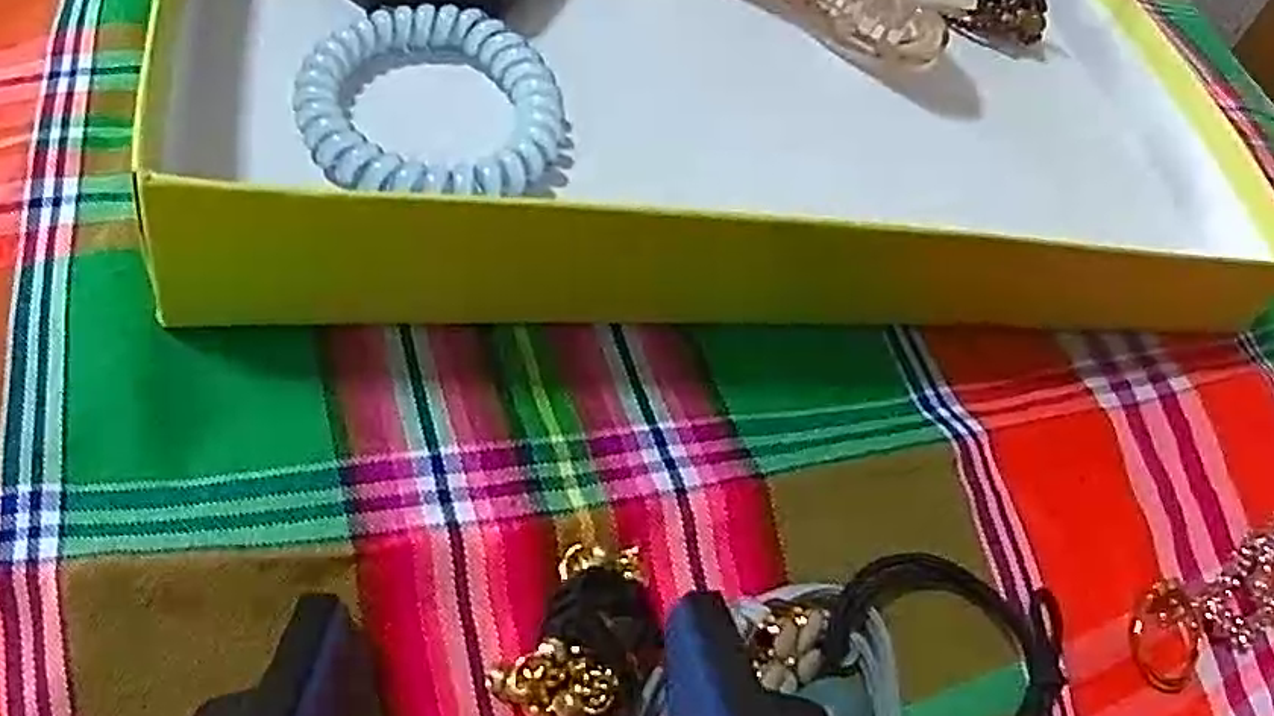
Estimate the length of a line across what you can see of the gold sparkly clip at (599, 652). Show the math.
Physical span ≈ 1.5 cm
Opposite edges: (545, 619), (638, 676)
Span in the image = √((638 − 545)² + (676 − 619)²) = 109 px
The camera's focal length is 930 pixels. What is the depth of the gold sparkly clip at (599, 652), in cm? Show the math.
Distance from the camera = focal length × physical span ÷ span in the image = 930 × 1.5 ÷ 109 = 12.8 cm
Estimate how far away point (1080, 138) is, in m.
0.23
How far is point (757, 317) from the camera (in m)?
0.17
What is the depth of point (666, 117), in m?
0.20
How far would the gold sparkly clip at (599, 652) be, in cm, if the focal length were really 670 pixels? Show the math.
Distance from the camera = focal length × physical span ÷ span in the image = 670 × 1.5 ÷ 109 = 9.2 cm
